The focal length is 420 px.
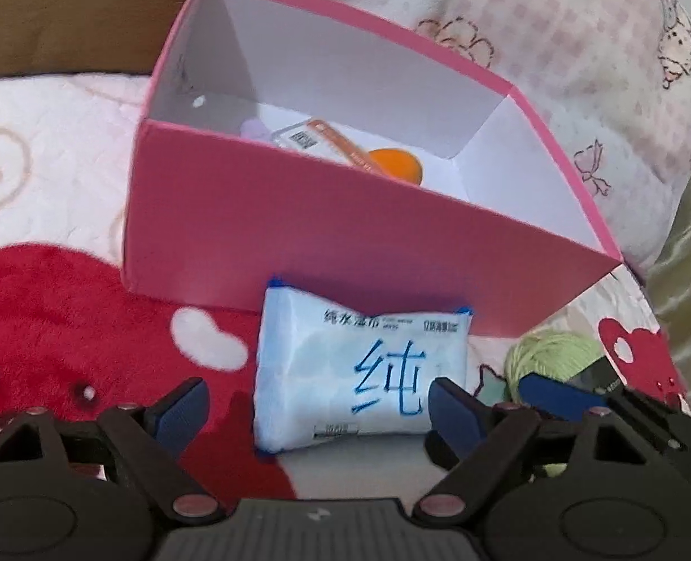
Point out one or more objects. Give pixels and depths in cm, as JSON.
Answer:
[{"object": "pink patterned pillow", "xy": [536, 49], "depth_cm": 34.0}, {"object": "open pink box", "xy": [311, 241], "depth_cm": 17.7}, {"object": "labelled packet", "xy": [306, 136], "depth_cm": 27.2}]

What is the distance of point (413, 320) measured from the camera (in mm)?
212

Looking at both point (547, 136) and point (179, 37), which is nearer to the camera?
point (179, 37)

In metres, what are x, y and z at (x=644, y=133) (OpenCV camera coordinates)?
(0.367, -0.177, 0.394)

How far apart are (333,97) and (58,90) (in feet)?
0.737

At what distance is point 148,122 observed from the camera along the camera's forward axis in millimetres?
114

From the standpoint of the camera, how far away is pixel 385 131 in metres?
0.375

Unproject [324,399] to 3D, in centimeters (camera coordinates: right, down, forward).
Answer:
(-0.9, 5.4, 18.8)

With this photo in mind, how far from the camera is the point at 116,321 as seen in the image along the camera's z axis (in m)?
0.181

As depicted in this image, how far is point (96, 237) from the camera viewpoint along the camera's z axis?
0.199 meters

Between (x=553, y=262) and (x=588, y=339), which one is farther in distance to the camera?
(x=588, y=339)

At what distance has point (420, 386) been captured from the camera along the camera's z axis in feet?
0.698

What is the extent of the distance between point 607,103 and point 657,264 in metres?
0.542

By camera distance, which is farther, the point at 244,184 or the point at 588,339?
the point at 588,339

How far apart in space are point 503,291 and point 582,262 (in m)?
0.054

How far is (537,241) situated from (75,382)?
230 mm

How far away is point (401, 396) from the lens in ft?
0.677

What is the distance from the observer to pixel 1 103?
0.205 m
